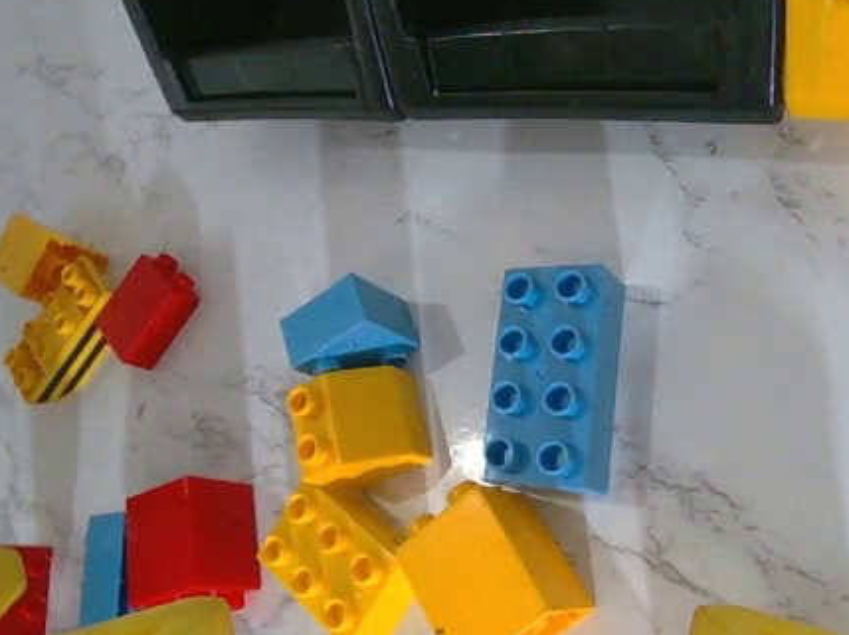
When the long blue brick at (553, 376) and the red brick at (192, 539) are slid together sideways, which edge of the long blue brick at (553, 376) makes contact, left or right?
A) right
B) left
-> B
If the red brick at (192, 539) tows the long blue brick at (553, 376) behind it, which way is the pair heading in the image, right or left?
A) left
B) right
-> A
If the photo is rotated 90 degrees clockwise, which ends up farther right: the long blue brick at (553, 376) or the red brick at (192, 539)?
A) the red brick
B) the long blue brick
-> B
